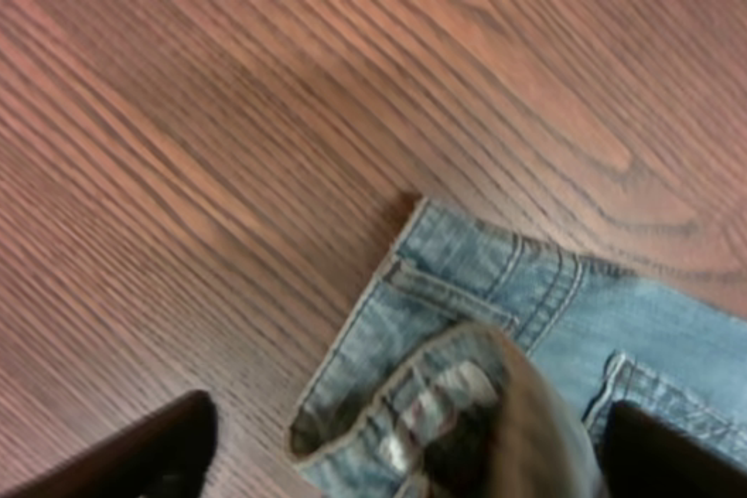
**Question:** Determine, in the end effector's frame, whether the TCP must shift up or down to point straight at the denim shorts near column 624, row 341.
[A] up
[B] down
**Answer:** B

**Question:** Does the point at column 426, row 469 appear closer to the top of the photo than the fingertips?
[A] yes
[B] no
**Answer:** B

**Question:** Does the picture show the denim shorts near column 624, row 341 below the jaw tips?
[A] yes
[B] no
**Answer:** B

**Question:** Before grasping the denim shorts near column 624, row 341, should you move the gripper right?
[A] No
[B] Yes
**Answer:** B

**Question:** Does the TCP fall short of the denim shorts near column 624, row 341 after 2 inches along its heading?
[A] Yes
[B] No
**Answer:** A

